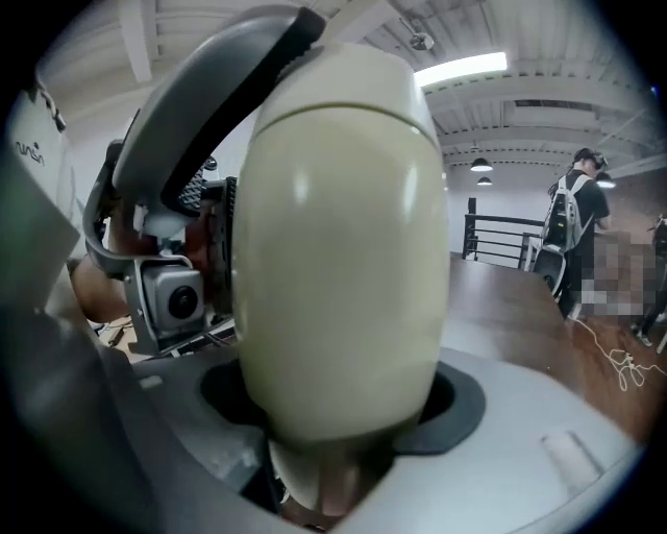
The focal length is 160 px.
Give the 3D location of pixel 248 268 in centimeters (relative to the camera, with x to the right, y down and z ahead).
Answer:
(-4.0, 0.2, 6.5)

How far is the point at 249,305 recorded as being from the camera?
6.5 cm

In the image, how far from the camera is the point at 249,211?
0.212ft

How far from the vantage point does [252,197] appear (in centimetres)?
6.4

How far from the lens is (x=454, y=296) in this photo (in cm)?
51.3

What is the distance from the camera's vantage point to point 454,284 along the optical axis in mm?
601

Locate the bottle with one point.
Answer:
(338, 240)

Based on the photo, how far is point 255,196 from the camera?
64 millimetres

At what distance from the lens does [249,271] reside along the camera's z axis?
65mm

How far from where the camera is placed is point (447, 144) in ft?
9.098
